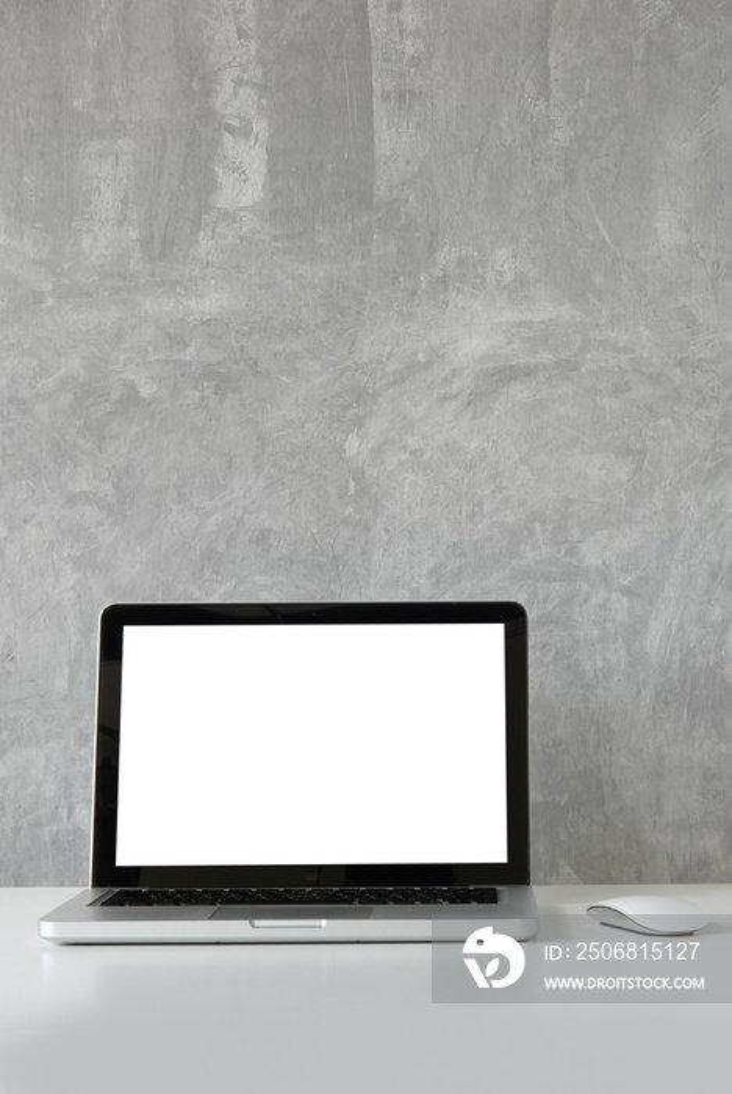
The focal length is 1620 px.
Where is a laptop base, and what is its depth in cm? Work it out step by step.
Position in the image: (282, 919)
Opposite edges: (38, 924), (535, 915)
Size in the image = sqrt((535 - 38)^2 + (924 - 915)^2) = 497 px
Real size: about 33.3 cm
Depth = focal length * real size / size in the image = 1620 * 33.3 / 497 = 108.5 cm
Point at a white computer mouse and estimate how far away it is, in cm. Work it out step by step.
Position in the image: (649, 915)
Opposite edges: (587, 910), (707, 919)
Size in the image = sqrt((707 - 587)^2 + (919 - 910)^2) = 120 px
Real size: about 8.2 cm
Depth = focal length * real size / size in the image = 1620 * 8.2 / 120 = 110.7 cm
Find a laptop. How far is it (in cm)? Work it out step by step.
Position in the image: (307, 775)
Opposite edges: (96, 799), (527, 752)
Size in the image = sqrt((527 - 96)^2 + (799 - 752)^2) = 434 px
Real size: about 31.9 cm
Depth = focal length * real size / size in the image = 1620 * 31.9 / 434 = 119.1 cm
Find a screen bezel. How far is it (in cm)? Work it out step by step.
Position in the image: (313, 871)
Opposite edges: (97, 752), (526, 740)
Size in the image = sqrt((526 - 97)^2 + (752 - 740)^2) = 429 px
Real size: about 31.5 cm
Depth = focal length * real size / size in the image = 1620 * 31.5 / 429 = 119.0 cm
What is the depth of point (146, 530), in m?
1.31
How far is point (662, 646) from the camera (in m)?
1.30
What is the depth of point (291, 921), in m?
1.09
